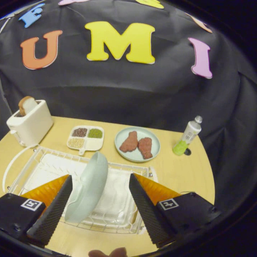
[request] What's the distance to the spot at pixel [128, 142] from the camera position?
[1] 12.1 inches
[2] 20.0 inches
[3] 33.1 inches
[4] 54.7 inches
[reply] [2]
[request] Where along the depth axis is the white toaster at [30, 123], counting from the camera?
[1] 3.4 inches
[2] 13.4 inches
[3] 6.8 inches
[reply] [2]
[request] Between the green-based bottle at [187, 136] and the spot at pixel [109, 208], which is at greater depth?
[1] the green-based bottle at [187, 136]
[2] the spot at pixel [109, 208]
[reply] [1]
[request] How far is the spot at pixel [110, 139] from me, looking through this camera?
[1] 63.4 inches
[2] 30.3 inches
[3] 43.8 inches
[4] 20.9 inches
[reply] [4]
